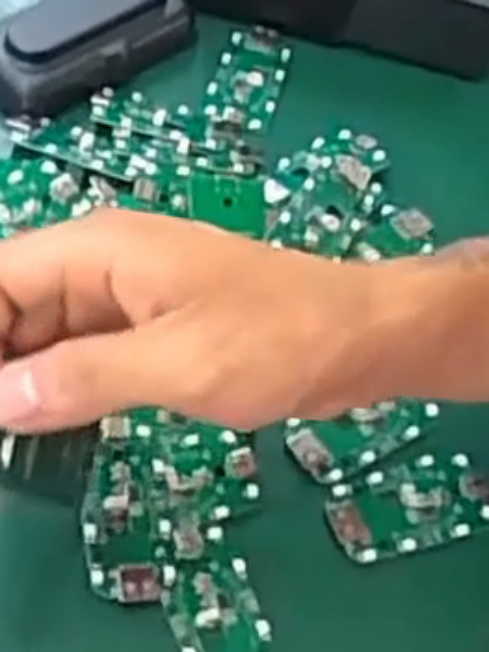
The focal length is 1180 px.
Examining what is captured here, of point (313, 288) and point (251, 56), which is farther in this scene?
point (251, 56)

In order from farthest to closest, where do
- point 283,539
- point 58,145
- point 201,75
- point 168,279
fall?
1. point 201,75
2. point 58,145
3. point 283,539
4. point 168,279

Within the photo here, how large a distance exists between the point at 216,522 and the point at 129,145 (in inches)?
6.53

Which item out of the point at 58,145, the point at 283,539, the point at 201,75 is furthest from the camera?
the point at 201,75

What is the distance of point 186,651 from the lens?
1.310 feet

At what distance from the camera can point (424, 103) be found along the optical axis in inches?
22.78

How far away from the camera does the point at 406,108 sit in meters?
0.578

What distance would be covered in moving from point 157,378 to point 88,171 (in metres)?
0.177

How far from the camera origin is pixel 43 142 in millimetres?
486

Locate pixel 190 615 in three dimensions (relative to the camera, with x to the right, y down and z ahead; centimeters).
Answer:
(-1.8, 9.5, 40.5)

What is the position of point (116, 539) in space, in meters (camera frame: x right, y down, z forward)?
(-0.044, 0.072, 0.409)

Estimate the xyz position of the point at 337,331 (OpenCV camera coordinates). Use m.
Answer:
(0.026, 0.001, 0.337)

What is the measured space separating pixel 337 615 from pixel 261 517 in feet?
0.139

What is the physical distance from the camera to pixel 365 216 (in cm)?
50.8

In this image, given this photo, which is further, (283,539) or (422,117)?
(422,117)

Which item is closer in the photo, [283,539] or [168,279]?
[168,279]

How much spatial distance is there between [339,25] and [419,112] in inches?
2.37

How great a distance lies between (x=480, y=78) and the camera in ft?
1.887

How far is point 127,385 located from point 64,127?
0.212 m

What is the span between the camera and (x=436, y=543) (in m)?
0.438

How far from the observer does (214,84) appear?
538 mm

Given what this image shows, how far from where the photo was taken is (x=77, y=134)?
498mm

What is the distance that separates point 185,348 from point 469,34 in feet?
0.982
